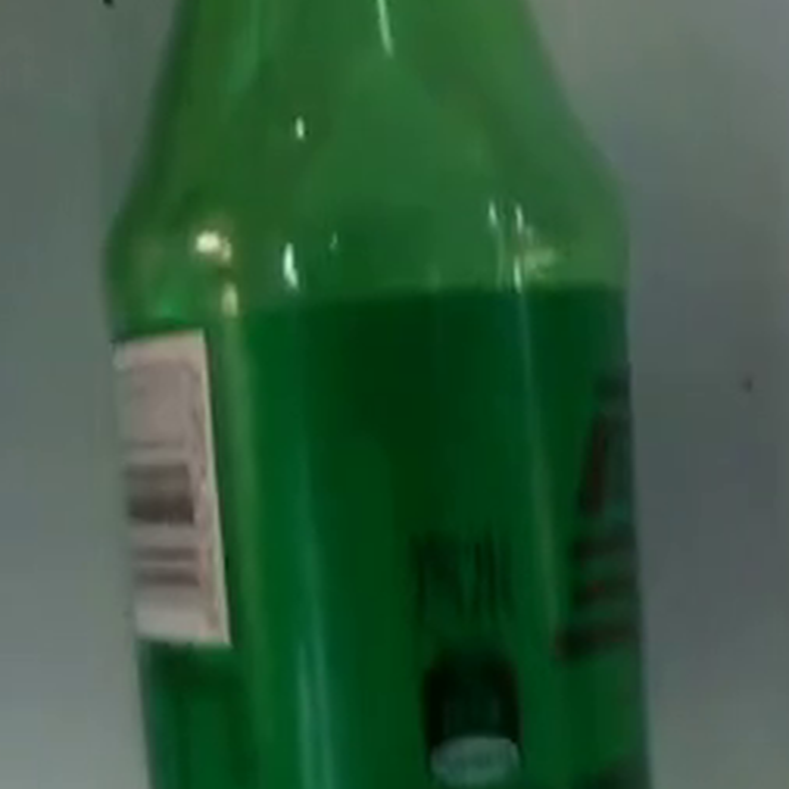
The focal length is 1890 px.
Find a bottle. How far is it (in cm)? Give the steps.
Position in the image: (369, 266)
Endpoints: (134, 610), (638, 581)
Size in pixels = √((638 - 134)² + (610 - 581)²) = 505 px
Actual size ≈ 5.8 cm
Depth = focal length · actual size / size in pixels = 1890 · 5.8 / 505 = 21.7 cm
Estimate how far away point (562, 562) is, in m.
0.21
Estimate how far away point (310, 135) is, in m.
0.21
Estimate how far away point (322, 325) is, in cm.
20.2
